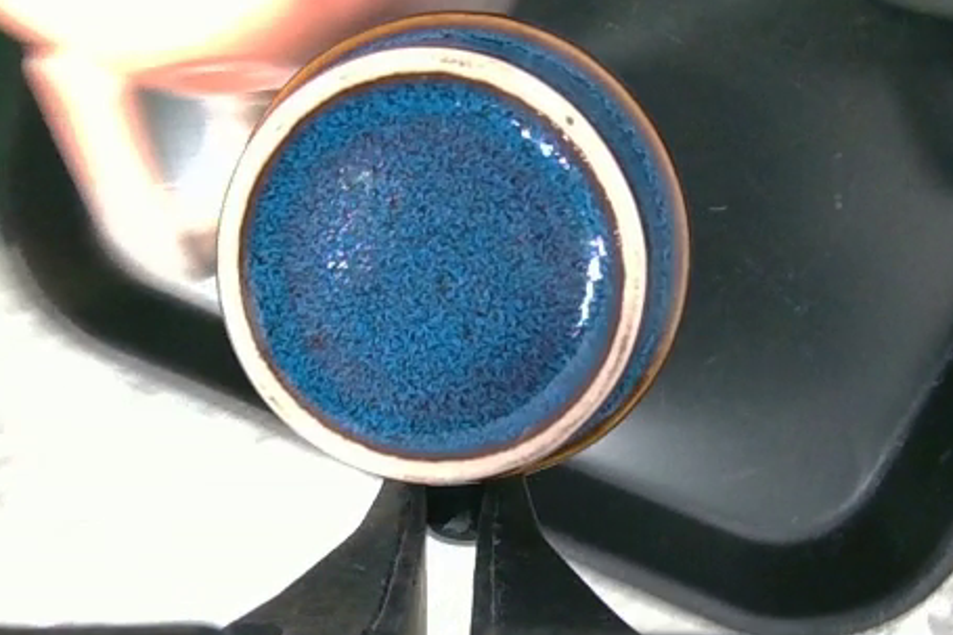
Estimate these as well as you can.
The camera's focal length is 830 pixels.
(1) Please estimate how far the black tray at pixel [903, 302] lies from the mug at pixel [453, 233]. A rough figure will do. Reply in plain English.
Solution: Close to 0.14m.
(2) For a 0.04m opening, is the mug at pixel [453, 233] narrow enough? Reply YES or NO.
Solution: NO
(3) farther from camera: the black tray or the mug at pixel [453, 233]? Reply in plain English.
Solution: Looks like the black tray.
